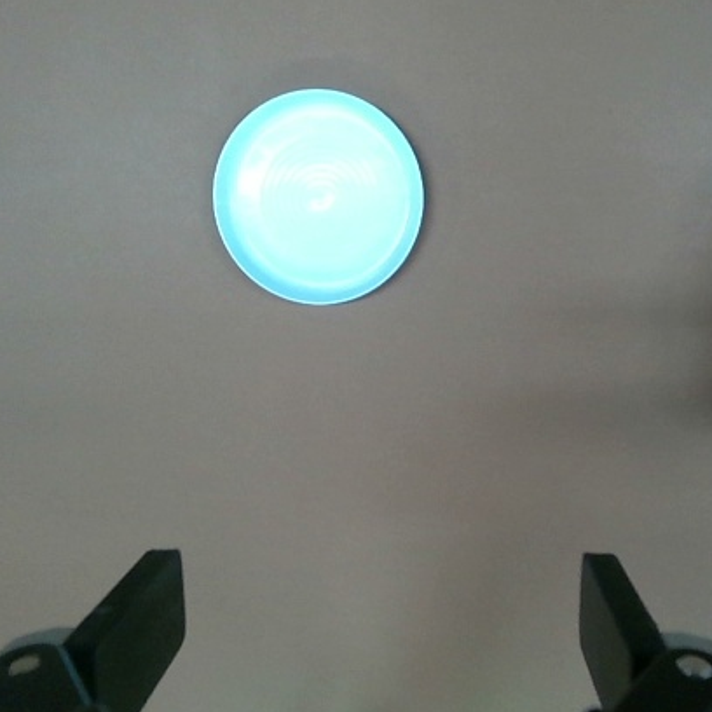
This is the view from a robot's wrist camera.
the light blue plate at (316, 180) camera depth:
0.599 metres
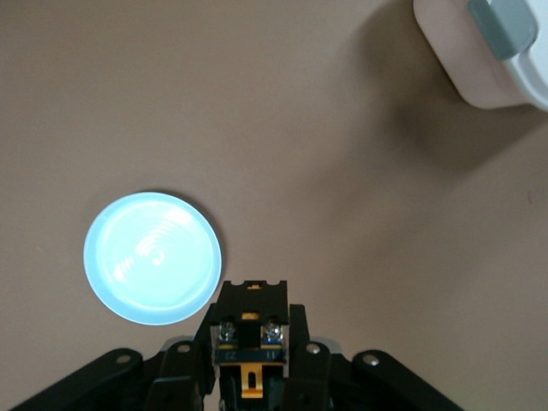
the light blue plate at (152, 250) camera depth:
0.458 metres
